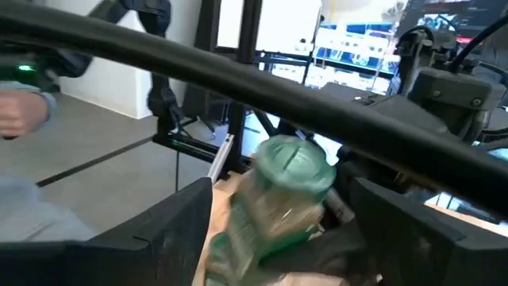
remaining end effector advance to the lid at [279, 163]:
2.4 cm.
